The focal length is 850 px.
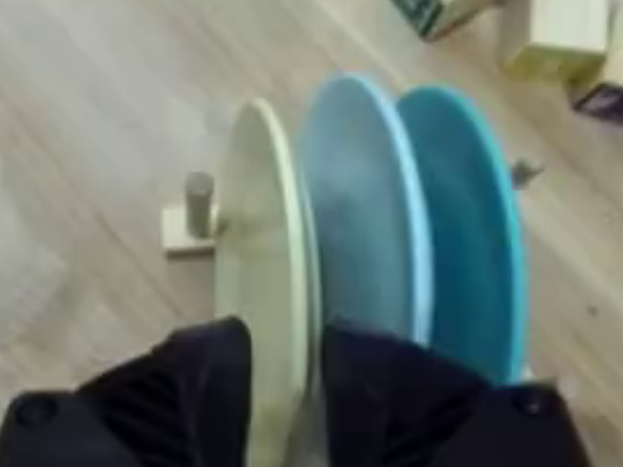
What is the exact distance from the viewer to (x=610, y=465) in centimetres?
31.3

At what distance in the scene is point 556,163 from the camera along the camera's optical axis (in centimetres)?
33.6

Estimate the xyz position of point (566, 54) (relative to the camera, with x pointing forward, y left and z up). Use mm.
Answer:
(317, -92, 65)

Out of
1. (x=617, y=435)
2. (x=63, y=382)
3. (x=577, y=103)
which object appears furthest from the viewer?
(x=577, y=103)

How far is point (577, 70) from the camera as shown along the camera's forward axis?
331 millimetres

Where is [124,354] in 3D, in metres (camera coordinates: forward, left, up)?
(0.297, 0.066, -0.043)

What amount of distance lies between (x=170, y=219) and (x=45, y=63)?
7.5 cm

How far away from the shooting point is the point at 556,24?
0.314 m

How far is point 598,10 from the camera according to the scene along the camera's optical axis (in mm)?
317

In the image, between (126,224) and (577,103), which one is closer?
(126,224)

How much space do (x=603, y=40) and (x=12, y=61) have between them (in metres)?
0.215

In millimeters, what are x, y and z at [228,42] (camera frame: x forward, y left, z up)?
(328, 32, 73)

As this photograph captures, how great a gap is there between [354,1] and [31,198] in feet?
0.477

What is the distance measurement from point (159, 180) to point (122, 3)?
2.78 inches

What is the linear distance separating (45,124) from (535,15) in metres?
0.182

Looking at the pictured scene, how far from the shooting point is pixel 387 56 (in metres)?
0.336

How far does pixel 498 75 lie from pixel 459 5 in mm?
35

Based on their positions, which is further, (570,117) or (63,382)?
(570,117)

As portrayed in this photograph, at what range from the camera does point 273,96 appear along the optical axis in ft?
1.068

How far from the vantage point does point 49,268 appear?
0.984ft

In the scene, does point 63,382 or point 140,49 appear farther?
point 140,49

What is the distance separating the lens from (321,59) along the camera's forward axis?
0.332m

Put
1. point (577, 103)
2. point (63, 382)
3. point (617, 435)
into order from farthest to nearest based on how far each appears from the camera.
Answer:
1. point (577, 103)
2. point (617, 435)
3. point (63, 382)
